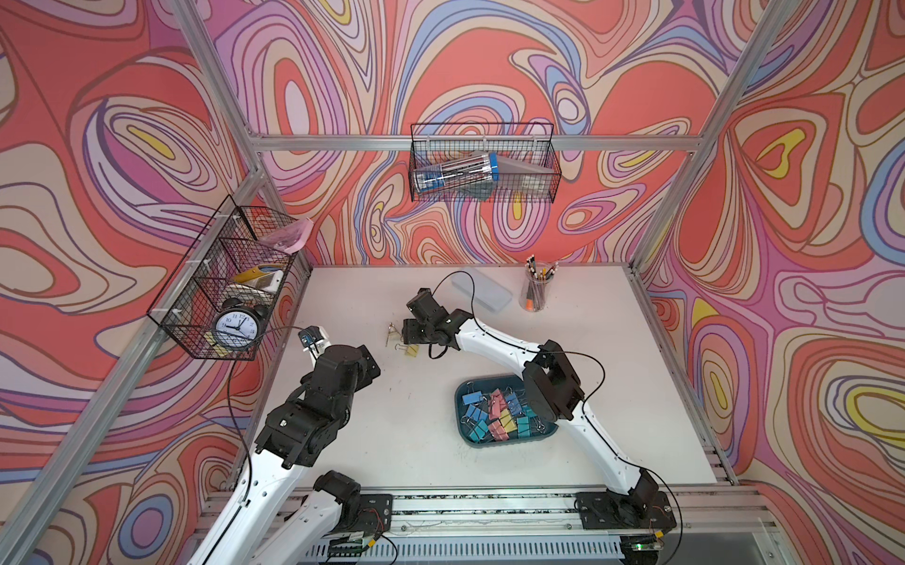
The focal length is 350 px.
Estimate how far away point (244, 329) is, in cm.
69.4
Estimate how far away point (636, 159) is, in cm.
97.4
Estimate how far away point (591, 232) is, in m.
1.166
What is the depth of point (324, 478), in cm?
67.3
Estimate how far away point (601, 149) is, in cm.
95.9
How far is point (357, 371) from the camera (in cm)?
53.5
